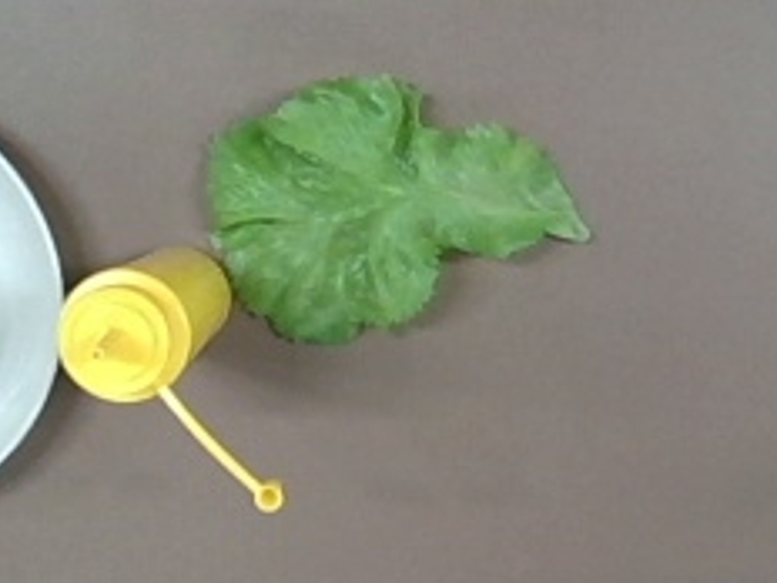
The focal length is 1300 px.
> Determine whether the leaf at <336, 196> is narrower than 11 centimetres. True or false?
false
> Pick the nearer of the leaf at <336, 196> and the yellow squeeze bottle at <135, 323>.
yellow squeeze bottle
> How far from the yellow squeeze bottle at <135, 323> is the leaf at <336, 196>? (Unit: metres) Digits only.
0.157
